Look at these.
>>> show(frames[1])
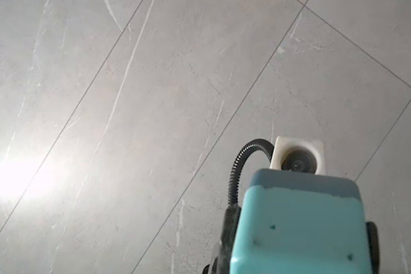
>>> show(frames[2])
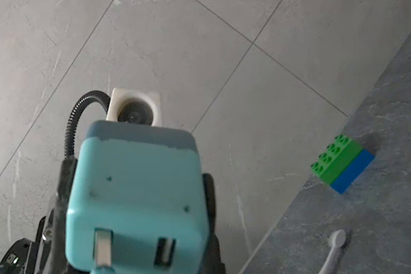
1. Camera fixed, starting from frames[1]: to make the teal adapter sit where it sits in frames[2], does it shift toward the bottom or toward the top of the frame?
toward the top
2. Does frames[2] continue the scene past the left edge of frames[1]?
no
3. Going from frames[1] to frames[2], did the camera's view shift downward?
yes
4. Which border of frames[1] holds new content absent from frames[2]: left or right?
left
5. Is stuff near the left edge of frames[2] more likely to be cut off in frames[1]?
no
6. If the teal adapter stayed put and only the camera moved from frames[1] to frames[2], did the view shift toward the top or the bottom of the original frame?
the bottom
